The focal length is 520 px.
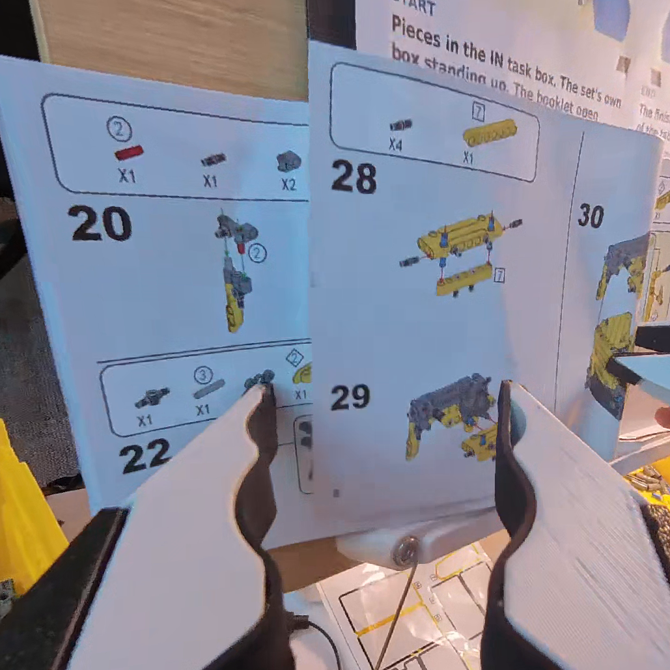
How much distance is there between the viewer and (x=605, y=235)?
201mm

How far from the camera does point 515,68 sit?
0.194 m

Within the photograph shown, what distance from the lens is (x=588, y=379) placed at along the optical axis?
20.4 centimetres

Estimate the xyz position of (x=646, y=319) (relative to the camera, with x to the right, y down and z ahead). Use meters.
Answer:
(0.151, -0.005, 0.242)

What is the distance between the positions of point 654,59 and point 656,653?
25.6 centimetres

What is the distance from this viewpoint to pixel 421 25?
0.174 meters

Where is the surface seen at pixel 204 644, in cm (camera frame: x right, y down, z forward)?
(-1.7, 4.1, 6.4)

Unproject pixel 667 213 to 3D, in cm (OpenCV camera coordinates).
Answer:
(15.2, -5.2, 23.7)

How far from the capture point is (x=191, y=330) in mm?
142

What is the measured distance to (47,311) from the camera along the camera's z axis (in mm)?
129

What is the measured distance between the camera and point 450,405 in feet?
0.566

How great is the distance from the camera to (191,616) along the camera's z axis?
0.068m

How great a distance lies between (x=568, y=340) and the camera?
195 millimetres
